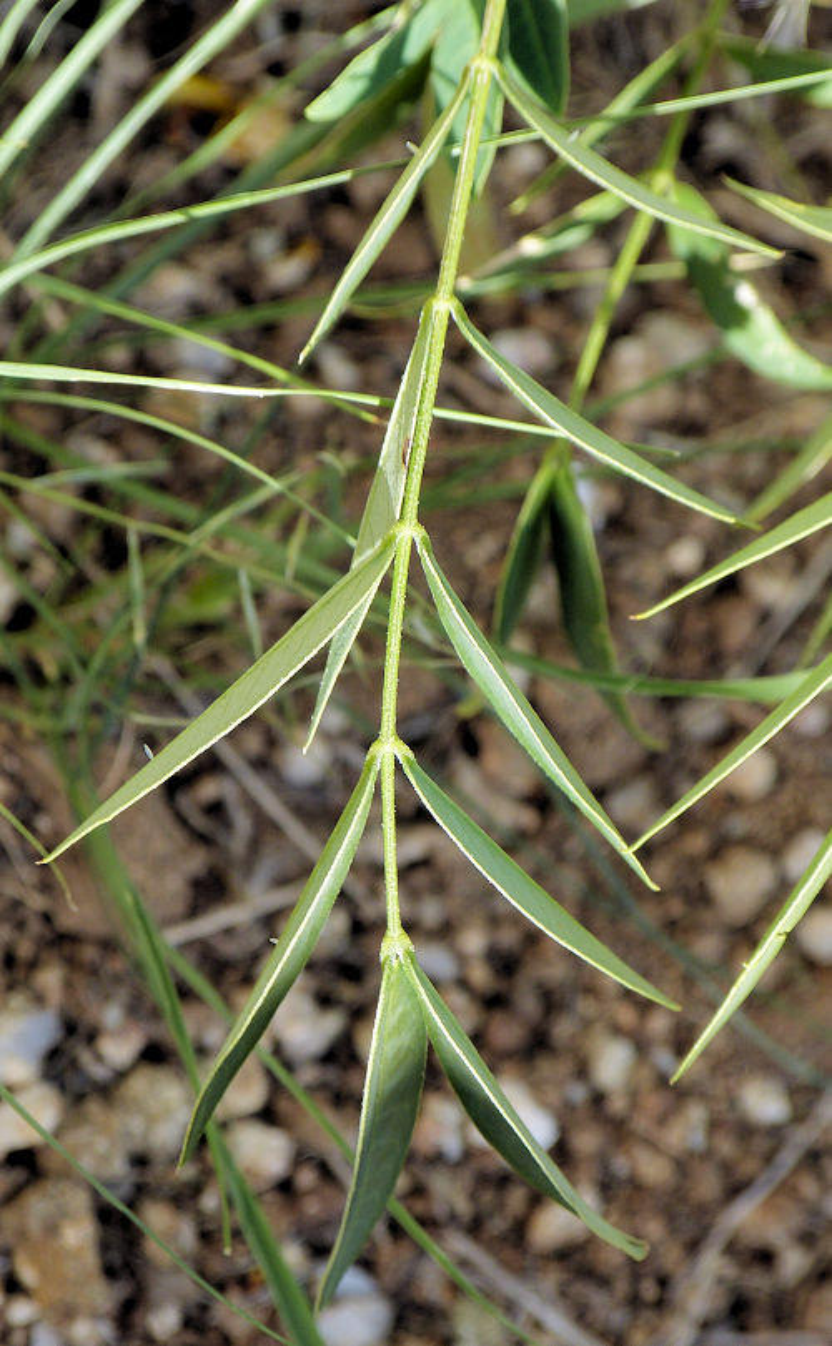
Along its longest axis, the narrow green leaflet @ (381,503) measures 5.3 cm.
